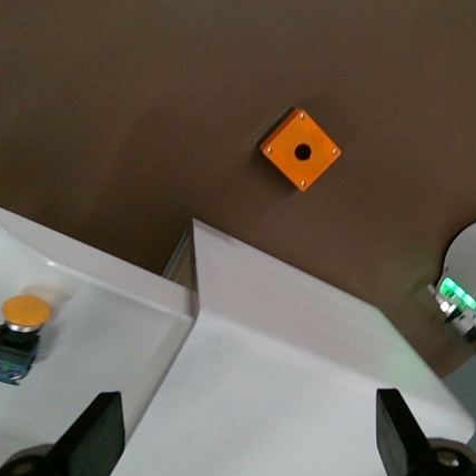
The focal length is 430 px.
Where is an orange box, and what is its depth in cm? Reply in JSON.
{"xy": [296, 148], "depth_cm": 55.1}
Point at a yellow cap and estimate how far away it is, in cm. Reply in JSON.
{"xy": [26, 311], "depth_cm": 37.9}
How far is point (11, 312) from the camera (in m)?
0.37
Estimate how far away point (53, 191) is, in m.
0.57
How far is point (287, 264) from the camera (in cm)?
68.3
